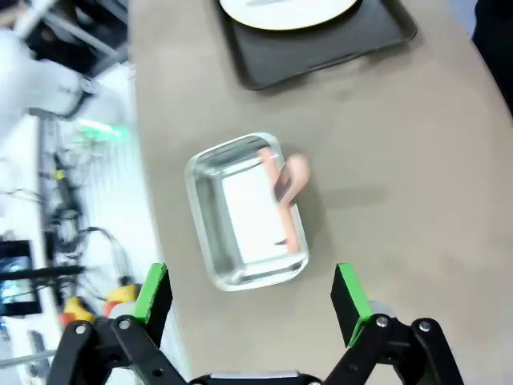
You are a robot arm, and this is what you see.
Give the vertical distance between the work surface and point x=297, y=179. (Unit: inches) 6.2 inches
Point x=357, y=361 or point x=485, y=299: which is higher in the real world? Point x=357, y=361
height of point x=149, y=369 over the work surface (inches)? 12.7 inches
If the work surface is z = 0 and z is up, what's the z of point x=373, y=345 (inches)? 11.4 inches
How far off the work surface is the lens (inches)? 15.1 inches
